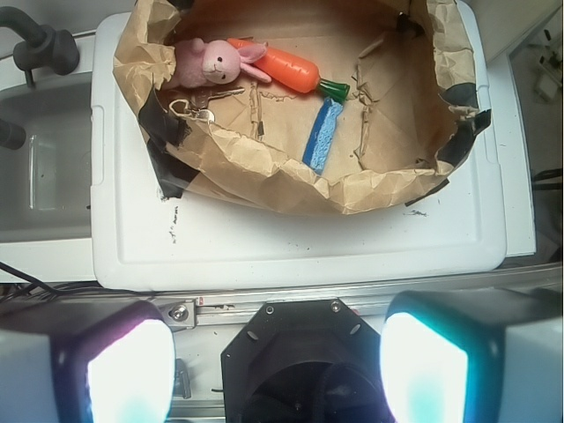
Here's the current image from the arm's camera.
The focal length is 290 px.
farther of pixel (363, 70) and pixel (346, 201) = Pixel (363, 70)
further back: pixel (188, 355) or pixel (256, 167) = Pixel (188, 355)
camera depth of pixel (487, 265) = 10.8 inches
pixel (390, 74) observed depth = 10.8 inches
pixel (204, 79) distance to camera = 10.7 inches
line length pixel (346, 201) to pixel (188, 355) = 8.5 inches
